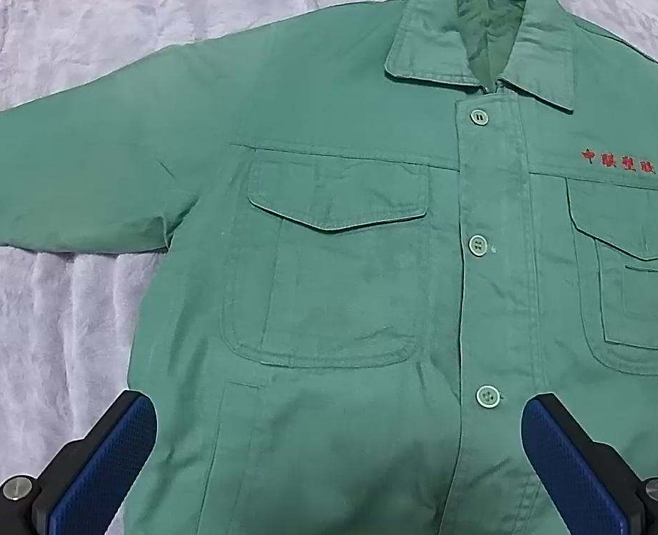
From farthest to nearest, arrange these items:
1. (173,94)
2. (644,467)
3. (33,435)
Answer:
(173,94)
(33,435)
(644,467)

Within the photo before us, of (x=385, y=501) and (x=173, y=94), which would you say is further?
(x=173, y=94)

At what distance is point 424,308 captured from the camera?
11.14 inches

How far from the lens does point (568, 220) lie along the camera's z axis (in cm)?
29.8

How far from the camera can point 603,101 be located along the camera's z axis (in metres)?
0.319

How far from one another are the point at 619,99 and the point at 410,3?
0.712ft

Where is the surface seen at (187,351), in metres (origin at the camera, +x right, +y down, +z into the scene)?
(-0.095, 0.056, 0.278)

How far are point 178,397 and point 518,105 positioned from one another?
1.149ft

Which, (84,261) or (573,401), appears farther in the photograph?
(84,261)

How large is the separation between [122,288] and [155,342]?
7.0 centimetres

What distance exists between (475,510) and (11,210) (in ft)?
1.548

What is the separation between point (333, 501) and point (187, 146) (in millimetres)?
292

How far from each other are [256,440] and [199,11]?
0.419 m

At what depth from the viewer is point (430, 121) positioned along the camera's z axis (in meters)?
0.332

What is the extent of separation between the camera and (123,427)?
9.0cm

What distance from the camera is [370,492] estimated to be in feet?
0.802

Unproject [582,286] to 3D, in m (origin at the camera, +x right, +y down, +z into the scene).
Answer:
(0.185, 0.014, 0.281)

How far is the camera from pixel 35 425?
11.26 inches

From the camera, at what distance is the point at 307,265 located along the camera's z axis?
0.990 ft

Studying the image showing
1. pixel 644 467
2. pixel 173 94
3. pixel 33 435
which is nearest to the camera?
pixel 644 467

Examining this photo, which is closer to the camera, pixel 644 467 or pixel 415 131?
pixel 644 467

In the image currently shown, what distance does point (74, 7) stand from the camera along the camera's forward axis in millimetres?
461

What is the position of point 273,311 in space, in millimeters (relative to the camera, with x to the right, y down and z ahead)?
(-37, 29, 289)
